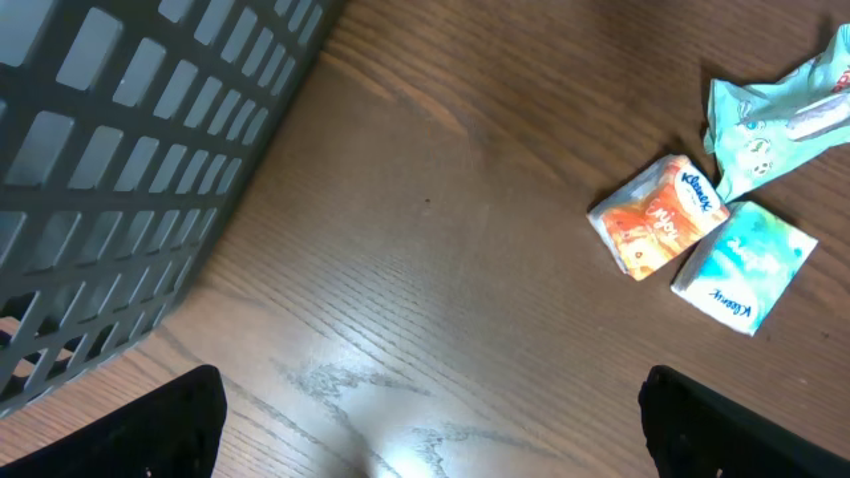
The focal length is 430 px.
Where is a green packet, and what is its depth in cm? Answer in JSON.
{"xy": [777, 124], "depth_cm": 26.2}
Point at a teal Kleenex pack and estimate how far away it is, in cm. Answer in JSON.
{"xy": [741, 266], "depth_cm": 27.2}
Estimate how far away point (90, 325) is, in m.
0.213
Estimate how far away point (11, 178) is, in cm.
13.2
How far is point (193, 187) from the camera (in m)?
0.238
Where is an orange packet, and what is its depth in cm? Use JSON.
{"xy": [666, 210], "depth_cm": 27.1}
